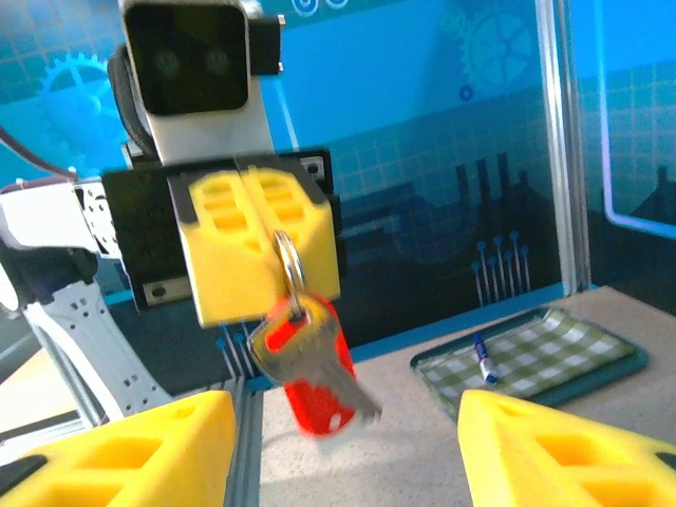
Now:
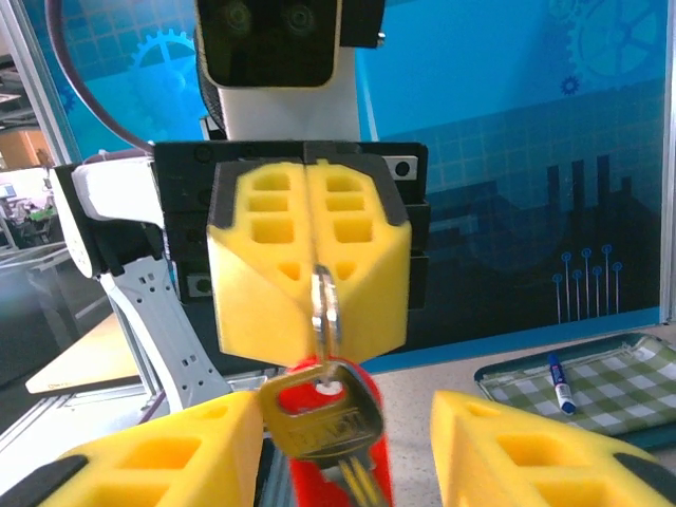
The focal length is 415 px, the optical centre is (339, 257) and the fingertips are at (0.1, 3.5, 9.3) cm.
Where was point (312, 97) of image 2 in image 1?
[231, 120]
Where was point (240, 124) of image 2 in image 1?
[172, 147]
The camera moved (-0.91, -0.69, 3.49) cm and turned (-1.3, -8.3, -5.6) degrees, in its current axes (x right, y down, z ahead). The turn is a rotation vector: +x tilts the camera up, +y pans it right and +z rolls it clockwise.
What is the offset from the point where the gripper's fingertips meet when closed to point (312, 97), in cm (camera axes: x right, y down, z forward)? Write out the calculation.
Same point in image 1: (231, 120)
Lens distortion: small
Without the rotation = (231, 120) rotated by (1.3, 8.3, 5.6) degrees = (307, 106)
Shift in y = 106 - 97 = 9 px, too small to triangulate
Depth by eye ~ 15.0 cm
Right of the camera = (x - centre x) * depth / focal length = (312 - 339) * 15.0 / 415 = -1.0 cm
Down from the camera = (y - centre y) * depth / focal length = (97 - 257) * 15.0 / 415 = -5.8 cm
Offset = (right, down, depth) - fingertips = (-1.0, -5.8, 15.0) - (0.1, 3.5, 9.3) = (-1.1, -9.3, 5.7) cm
Would the fingertips close on that exact spot? no
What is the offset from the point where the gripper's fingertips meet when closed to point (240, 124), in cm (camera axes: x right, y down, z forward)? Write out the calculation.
Same point in image 1: (172, 147)
Lens distortion: small
Without the rotation = (172, 147) rotated by (1.3, 8.3, 5.6) degrees = (249, 130)
Shift in x = 249 - 240 = 9 px, too small to triangulate
Depth by eye ~ 15.1 cm
Right of the camera = (x - centre x) * depth / focal length = (240 - 339) * 15.1 / 415 = -3.6 cm
Down from the camera = (y - centre y) * depth / focal length = (124 - 257) * 15.1 / 415 = -4.8 cm
Offset = (right, down, depth) - fingertips = (-3.6, -4.8, 15.1) - (0.1, 3.5, 9.3) = (-3.7, -8.3, 5.8) cm
Would the fingertips close on that exact spot? no
